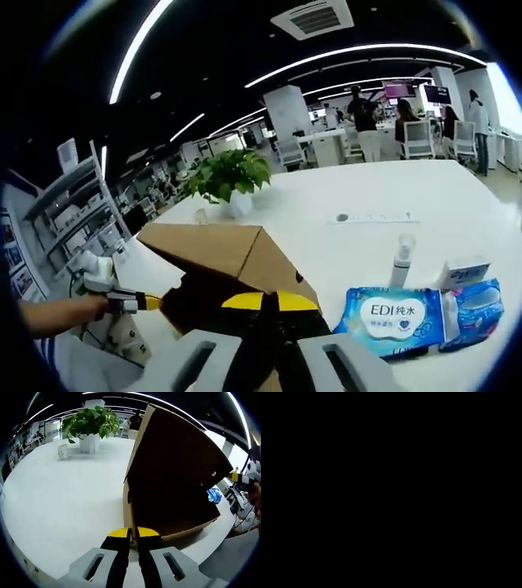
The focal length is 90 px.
### Guess how far pixel [71, 460] is from the lens. [centimeters]
37.6

### How much depth separates pixel [130, 513] from pixel [107, 418]? [centimeters]
24.4

### Pixel [201, 466] and pixel [119, 446]: which one is nearer to the camera?
pixel [201, 466]

### How far do you reckon pixel [201, 466] is from pixel [130, 513]? [centimeters]
22.4

